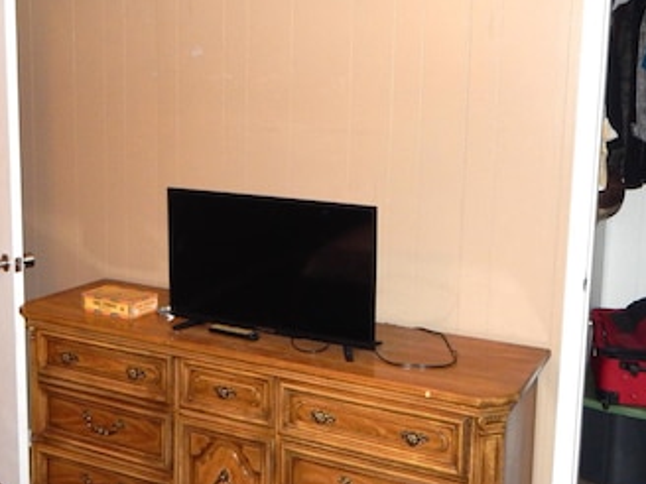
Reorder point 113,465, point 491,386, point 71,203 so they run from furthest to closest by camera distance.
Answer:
point 71,203 → point 113,465 → point 491,386

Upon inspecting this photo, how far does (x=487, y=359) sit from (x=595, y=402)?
1.17 meters

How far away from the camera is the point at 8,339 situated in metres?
3.05

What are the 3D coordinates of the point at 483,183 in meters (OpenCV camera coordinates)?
(0.51, -0.19, 2.54)

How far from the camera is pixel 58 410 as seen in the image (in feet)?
9.48

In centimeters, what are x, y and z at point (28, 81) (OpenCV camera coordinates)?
(-122, -67, 331)

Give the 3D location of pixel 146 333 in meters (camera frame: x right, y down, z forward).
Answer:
(-0.57, 0.29, 2.66)

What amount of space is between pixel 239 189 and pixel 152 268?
510mm

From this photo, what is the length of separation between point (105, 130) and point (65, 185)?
32cm

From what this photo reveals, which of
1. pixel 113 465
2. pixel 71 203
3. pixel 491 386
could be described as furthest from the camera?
pixel 71 203

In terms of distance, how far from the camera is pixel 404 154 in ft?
8.62

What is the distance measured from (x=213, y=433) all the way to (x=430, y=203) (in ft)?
3.29

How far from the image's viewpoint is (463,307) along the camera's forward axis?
8.63ft

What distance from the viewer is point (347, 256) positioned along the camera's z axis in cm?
243

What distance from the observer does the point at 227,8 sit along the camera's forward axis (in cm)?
283

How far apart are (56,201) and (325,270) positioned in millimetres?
1430

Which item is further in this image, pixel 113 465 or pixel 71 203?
pixel 71 203

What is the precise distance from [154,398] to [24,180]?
1.28m

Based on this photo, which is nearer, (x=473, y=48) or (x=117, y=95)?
(x=473, y=48)

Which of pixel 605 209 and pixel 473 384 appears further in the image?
pixel 605 209

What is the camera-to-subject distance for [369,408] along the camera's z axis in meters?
2.31

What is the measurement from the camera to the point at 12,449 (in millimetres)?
3109

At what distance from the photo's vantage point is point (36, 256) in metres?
3.44
